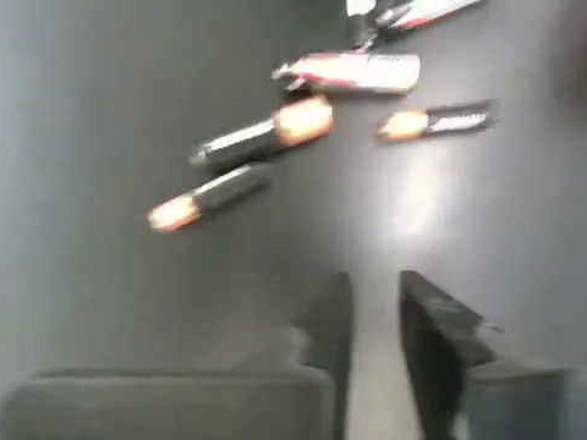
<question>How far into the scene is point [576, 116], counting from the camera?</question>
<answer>Approximately 16.2 centimetres.</answer>
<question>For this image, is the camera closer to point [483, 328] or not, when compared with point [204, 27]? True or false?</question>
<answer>True.</answer>
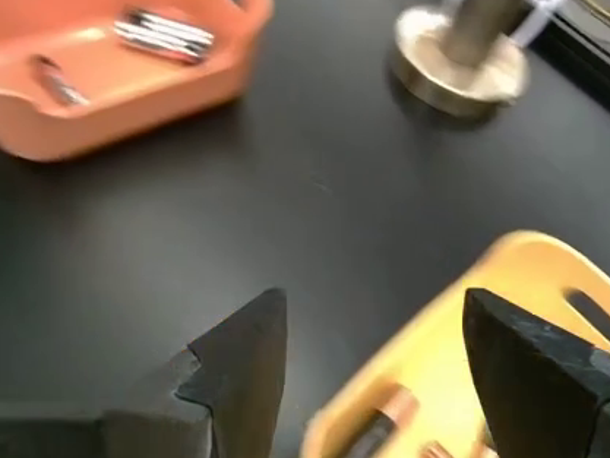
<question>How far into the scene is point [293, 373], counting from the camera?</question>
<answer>Approximately 21.4 centimetres.</answer>
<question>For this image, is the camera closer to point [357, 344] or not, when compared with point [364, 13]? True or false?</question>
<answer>True.</answer>
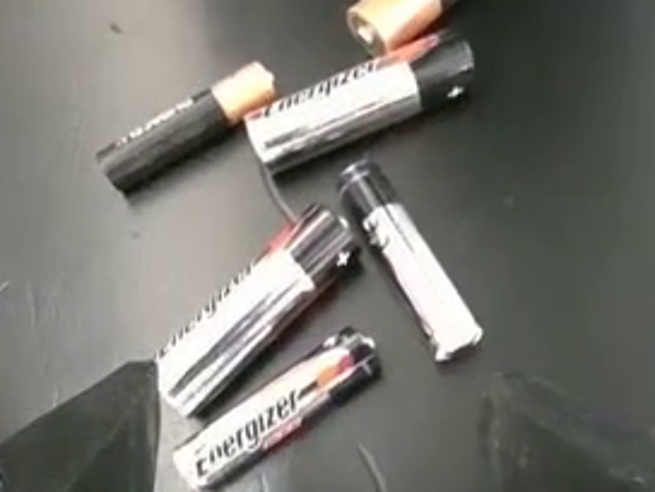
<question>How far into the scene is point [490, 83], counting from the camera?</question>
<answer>Approximately 18.1 centimetres.</answer>
